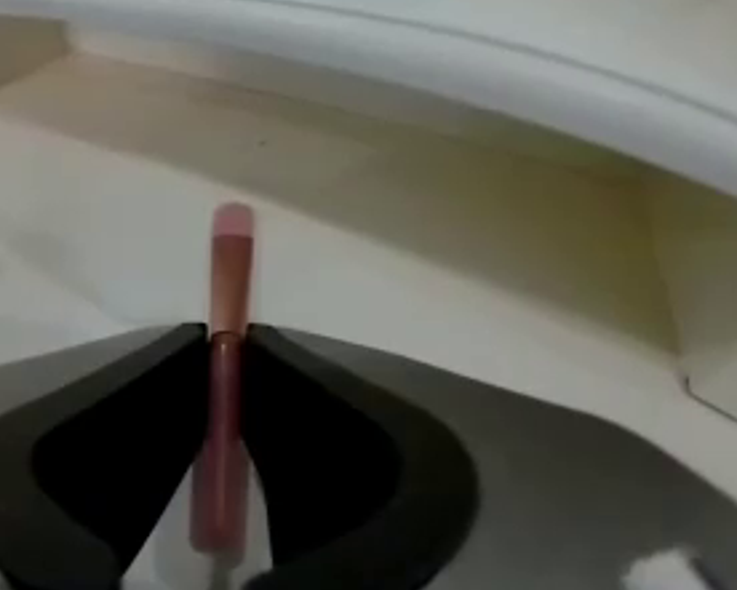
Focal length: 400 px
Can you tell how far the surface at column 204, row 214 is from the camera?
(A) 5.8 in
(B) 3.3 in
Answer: (A) 5.8 in
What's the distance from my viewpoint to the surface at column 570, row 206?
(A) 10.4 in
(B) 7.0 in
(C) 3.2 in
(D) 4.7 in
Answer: (B) 7.0 in
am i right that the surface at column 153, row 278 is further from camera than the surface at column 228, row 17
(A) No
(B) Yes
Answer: (B) Yes
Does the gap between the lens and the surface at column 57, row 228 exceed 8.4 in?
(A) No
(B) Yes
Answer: (A) No
